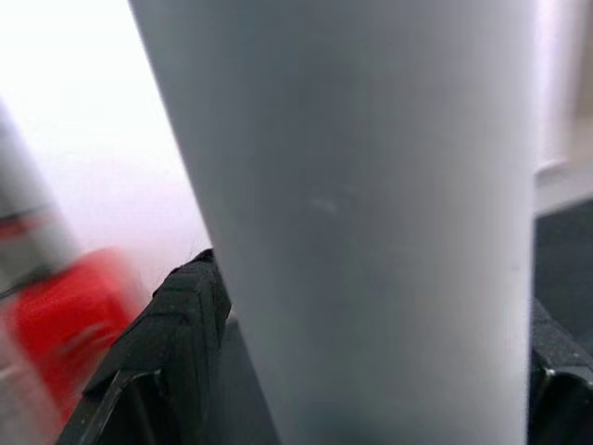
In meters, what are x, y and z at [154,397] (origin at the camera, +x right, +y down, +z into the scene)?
(-0.023, 0.029, 0.061)

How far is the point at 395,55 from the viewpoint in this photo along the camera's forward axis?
0.038 metres

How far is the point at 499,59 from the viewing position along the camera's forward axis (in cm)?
4.0

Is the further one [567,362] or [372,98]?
[567,362]

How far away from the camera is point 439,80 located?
0.039 m

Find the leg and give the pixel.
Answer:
(372, 213)

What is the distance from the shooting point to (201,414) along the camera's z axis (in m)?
0.073

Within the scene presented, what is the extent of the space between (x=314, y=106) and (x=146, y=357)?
1.93 inches

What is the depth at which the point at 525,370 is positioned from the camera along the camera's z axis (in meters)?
0.061

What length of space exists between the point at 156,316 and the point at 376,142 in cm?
5.2

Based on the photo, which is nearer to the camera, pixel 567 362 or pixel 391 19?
pixel 391 19

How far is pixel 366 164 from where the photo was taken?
1.63 inches

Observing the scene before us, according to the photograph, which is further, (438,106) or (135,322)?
(135,322)

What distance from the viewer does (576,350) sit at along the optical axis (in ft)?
0.204

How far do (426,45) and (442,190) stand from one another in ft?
0.051

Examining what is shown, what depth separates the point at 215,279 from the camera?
0.083 metres

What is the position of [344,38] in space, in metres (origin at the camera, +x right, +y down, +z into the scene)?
(0.005, -0.018, 0.038)
